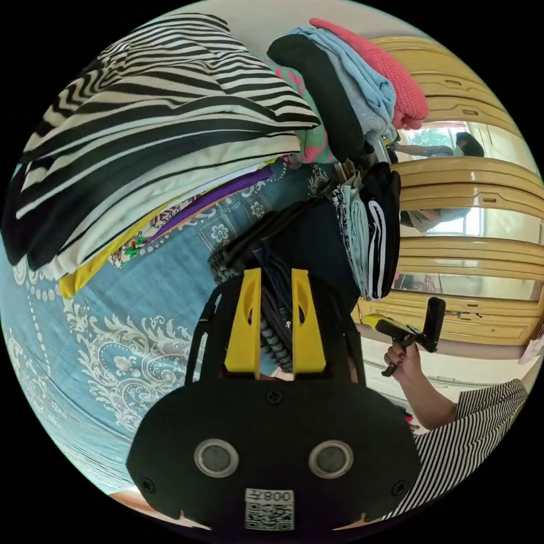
Operator: Quick one: the point at column 233, row 270 nearer the lens than the point at column 187, row 307? (yes/no)
Robot: Yes
Operator: Work out how far the point at column 298, row 234 is from the camera's viewpoint. [inches]
Robot: 16.8 in
Operator: Going by depth from the camera, is the point at column 182, row 369 the nearer one relative to the point at column 175, row 252? (yes/no)
Robot: No
Operator: Does the gap between the lens and the point at column 134, row 293 exceed 30 in? (yes/no)
Robot: No
Operator: How far away does the point at column 178, row 305 sit from the point where this was shot? [inches]
Robot: 16.0 in
